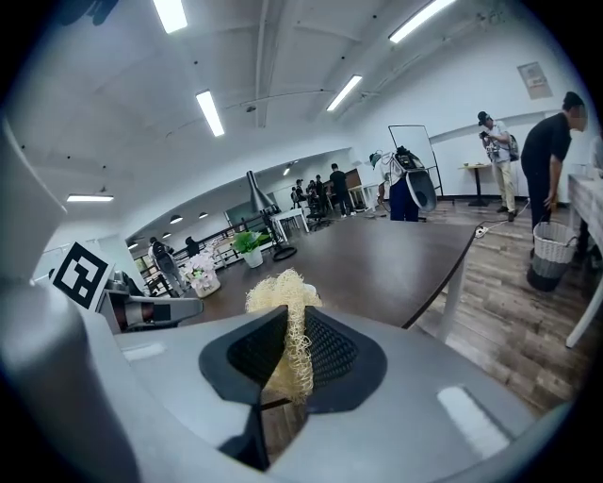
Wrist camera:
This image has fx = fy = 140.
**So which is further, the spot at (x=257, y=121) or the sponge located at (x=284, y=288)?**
The spot at (x=257, y=121).

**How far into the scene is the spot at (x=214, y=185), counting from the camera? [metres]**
3.317 metres.

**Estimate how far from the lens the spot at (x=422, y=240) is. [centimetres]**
37.7 centimetres.

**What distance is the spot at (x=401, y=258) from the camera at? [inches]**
13.8 inches.

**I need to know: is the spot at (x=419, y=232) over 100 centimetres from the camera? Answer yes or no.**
No.

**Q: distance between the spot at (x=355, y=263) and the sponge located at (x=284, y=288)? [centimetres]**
35.8 centimetres.

